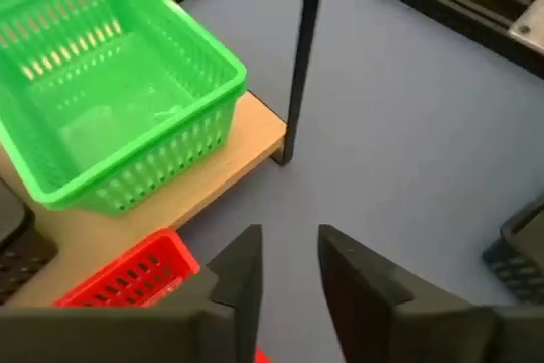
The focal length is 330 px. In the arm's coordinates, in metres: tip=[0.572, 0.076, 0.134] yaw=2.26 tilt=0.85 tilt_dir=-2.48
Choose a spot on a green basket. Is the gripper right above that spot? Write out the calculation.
Green basket: pixel (108, 84)
Spot straight below the gripper: (269, 304)
Offset right in the image ≈ -0.120 m
Offset up in the image ≈ 0.145 m
Image right, in the arm's axes = (cos(yaw), sin(yaw)) = (cos(2.26), sin(2.26)) = (-0.636, 0.772)
Image up, in the arm's axes = (-sin(yaw), cos(yaw)) = (-0.772, -0.636)
Move = offset right · image right + offset up · image up = -0.120 · (-0.636, 0.772) + 0.145 · (-0.772, -0.636) = (-0.036, -0.185) m
Goal = tip + move = (0.572, 0.076) + (-0.036, -0.185) = (0.536, -0.109) m
Distance to move = √((-0.036)² + (-0.185)²) = 0.188 m
Lined up (within 0.02 m)? 0.188 ≥ 0.02, so no
